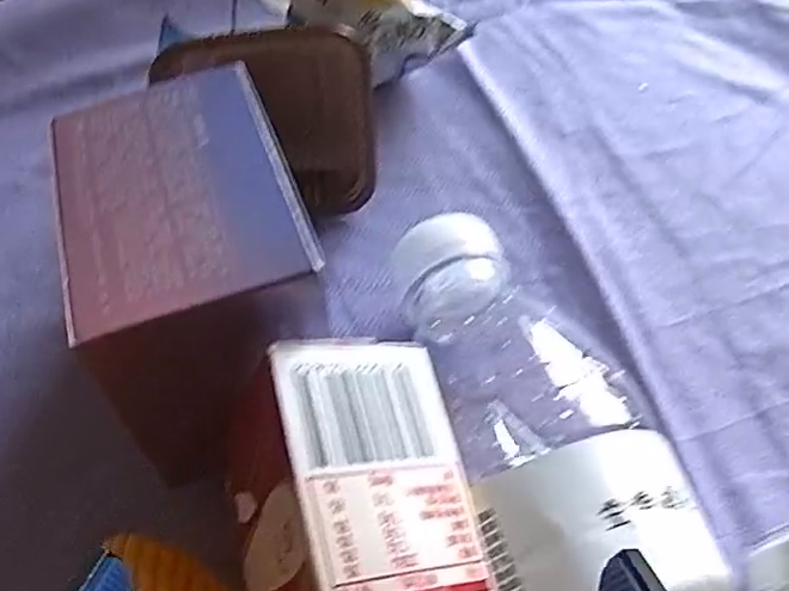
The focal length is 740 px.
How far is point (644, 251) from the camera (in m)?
0.24
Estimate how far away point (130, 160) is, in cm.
16.2
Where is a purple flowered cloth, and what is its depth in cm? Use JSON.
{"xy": [685, 161], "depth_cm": 26.8}
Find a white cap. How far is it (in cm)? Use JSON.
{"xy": [446, 236], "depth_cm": 20.6}
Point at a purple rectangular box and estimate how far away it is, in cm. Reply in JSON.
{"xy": [188, 247], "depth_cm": 14.9}
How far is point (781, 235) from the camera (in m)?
0.25
